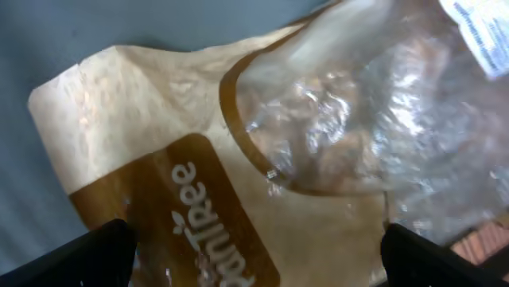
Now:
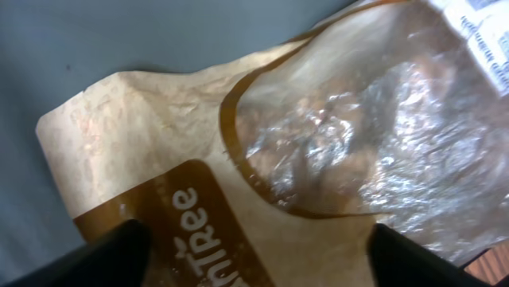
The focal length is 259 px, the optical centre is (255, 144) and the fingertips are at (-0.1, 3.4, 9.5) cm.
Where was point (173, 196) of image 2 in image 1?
[172, 170]
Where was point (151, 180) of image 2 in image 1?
[150, 154]
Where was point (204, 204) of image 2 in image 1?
[203, 178]
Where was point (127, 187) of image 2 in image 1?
[125, 161]
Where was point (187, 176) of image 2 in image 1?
[186, 150]
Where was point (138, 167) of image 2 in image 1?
[137, 141]
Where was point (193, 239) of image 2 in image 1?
[191, 213]
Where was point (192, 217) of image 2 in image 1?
[191, 191]
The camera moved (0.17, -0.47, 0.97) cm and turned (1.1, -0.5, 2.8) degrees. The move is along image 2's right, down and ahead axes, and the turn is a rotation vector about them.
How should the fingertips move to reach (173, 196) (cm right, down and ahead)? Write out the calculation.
In image 1: (172, 170)
Lens distortion: small
Without the rotation = (172, 170) rotated by (-1.1, 0.5, -2.8) degrees = (176, 179)
Disparity in y = 179 - 196 = -17 px
Pixels from centre = 179 - 144 = 35 px
Depth = (focal length × move down - pixels from centre × move ahead) / disparity = (259 × (-0.47) - 35 × 0.97) / (-17) = (-121.73 - 33.95) / (-17) = -155.68 / (-17) = 9.2 cm
Right of the camera = (x - centre x) × depth / focal length = (173 - 255) × 9.2 / 259 = -2.9 cm
Down from the camera = (y - centre y) × depth / focal length = (196 - 144) × 9.2 / 259 = 1.8 cm
Offset = (right, down, depth) - fingertips = (-2.9, 1.8, 9.2) - (-0.1, 3.4, 9.5) = (-2.8, -1.6, -0.3) cm
Is that point where the fingertips would close? maybe
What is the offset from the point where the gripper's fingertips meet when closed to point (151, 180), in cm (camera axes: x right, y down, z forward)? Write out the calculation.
In image 1: (150, 154)
Lens distortion: small
Without the rotation = (150, 154) rotated by (-1.1, 0.5, -2.8) degrees = (153, 164)
Disparity in y = 164 - 180 = -16 px
Pixels from centre = 164 - 144 = 20 px
Depth = (focal length × move down - pixels from centre × move ahead) / disparity = (259 × (-0.47) - 20 × 0.97) / (-16) = (-121.73 - 19.4) / (-16) = -141.13 / (-16) = 8.8 cm
Right of the camera = (x - centre x) × depth / focal length = (151 - 255) × 8.8 / 259 = -3.5 cm
Down from the camera = (y - centre y) × depth / focal length = (180 - 144) × 8.8 / 259 = 1.2 cm
Offset = (right, down, depth) - fingertips = (-3.5, 1.2, 8.8) - (-0.1, 3.4, 9.5) = (-3.4, -2.2, -0.7) cm
Is that point where the fingertips would close? no
